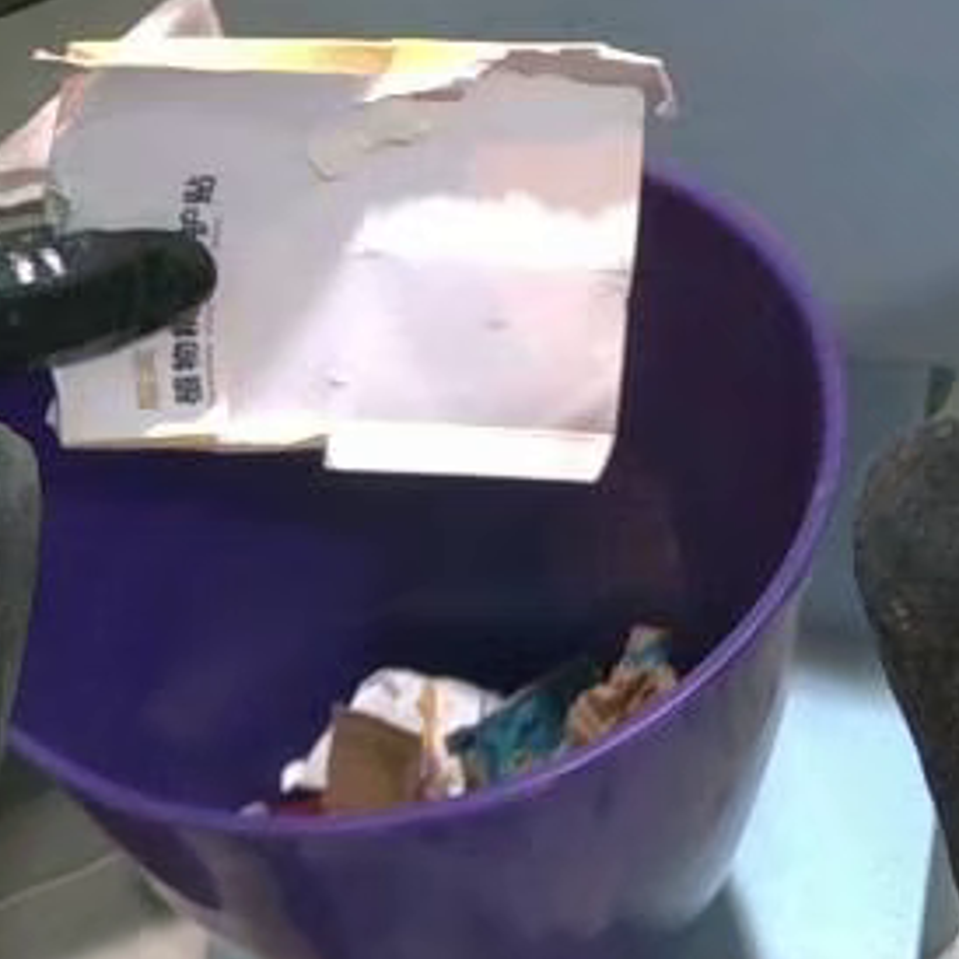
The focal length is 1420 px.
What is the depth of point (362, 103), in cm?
36.1
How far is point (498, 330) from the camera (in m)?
0.380
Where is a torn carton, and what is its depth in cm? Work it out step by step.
Location: (365, 288)
Edge pixels: (330, 466), (360, 44)
Span in the image = √((360 − 330)² + (466 − 44)²) = 423 px
Actual span ≈ 11.2 cm
Distance from the camera = focal length × actual span / span in the image = 1420 × 11.2 / 423 = 37.6 cm
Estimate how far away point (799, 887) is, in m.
0.627
